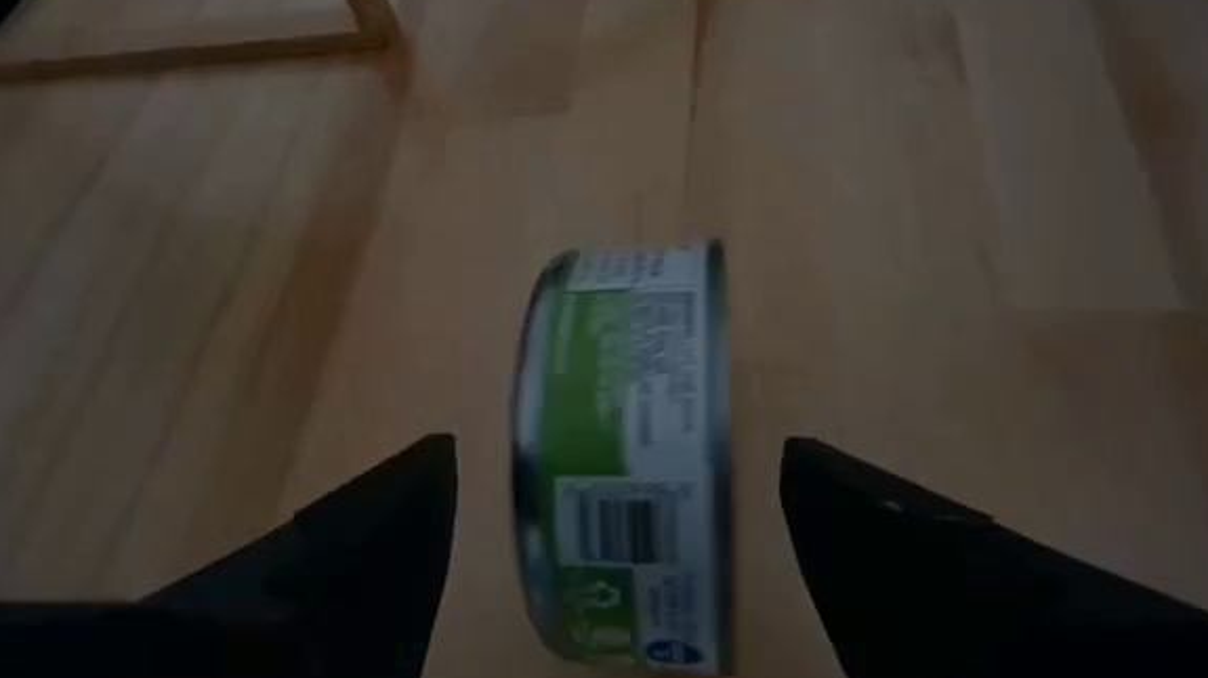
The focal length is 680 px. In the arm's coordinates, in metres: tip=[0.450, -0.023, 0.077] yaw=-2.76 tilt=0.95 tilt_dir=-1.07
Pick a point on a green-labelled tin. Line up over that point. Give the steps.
Green-labelled tin: at (627, 454)
Where the gripper would land: (631, 473)
Gap right in the image ≈ 0.000 m
Gap up in the image ≈ -0.002 m
Image right, in the arm's axes = (cos(yaw), sin(yaw)) = (cos(-2.76), sin(-2.76)) = (-0.928, -0.372)
Image up, in the arm's axes = (-sin(yaw), cos(yaw)) = (0.372, -0.928)
Move = gap right × image right + gap up × image up = 0.000 × (-0.928, -0.372) + (-0.002) × (0.372, -0.928) = (-0.001, 0.002) m
Target = tip + move = (0.450, -0.023) + (-0.001, 0.002) = (0.449, -0.021) m
Length of the move = √((-0.001)² + 0.002²) = 0.002 m
Lined up already (within 0.02 m)? 0.002 < 0.02, so yes
